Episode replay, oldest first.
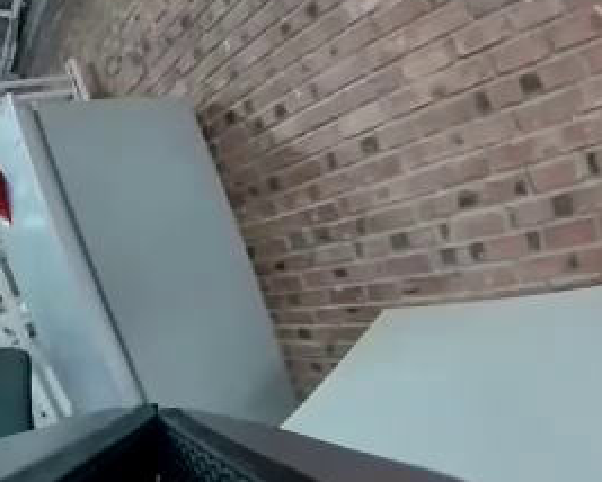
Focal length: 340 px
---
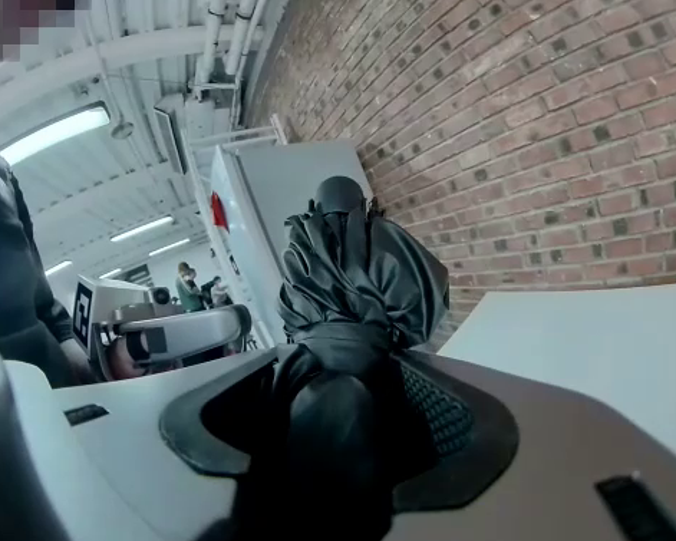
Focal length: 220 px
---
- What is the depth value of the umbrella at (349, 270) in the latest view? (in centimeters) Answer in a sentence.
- The distance between the lens and the umbrella at (349, 270) in the latest view is 9.8 cm.
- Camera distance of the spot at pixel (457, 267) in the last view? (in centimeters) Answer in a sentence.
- The distance from the camera to the spot at pixel (457, 267) in the last view is 78.9 cm.
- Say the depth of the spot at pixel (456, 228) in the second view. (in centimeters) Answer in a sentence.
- The camera sees the spot at pixel (456, 228) in the second view at a depth of 72.2 cm.
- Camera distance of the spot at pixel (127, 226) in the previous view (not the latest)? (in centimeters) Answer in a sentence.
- The spot at pixel (127, 226) in the previous view (not the latest) is at a depth of 70.0 cm.
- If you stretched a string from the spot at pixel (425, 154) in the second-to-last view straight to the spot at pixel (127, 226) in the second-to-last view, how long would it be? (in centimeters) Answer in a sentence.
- distance from the spot at pixel (425, 154) in the second-to-last view to the spot at pixel (127, 226) in the second-to-last view is roughly 68.8 cm
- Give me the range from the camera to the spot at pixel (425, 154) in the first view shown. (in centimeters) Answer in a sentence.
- Seen from the camera, the spot at pixel (425, 154) in the first view shown lies at a depth of 78.8 cm.
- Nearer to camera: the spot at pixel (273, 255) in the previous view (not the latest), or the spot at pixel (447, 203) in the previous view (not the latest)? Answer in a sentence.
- Between the spot at pixel (273, 255) in the previous view (not the latest) and the spot at pixel (447, 203) in the previous view (not the latest), the one more in the foreground is the spot at pixel (447, 203) in the previous view (not the latest).
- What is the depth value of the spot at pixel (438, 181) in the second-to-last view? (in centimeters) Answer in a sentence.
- Looking through the camera, the spot at pixel (438, 181) in the second-to-last view is about 79.4 cm away.
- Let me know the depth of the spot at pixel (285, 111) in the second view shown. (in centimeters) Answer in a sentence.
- The camera depth at the spot at pixel (285, 111) in the second view shown is 123.2 cm.
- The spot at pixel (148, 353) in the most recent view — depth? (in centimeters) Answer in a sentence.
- Judging by eye, the spot at pixel (148, 353) in the most recent view is 12.5 cm from the camera.
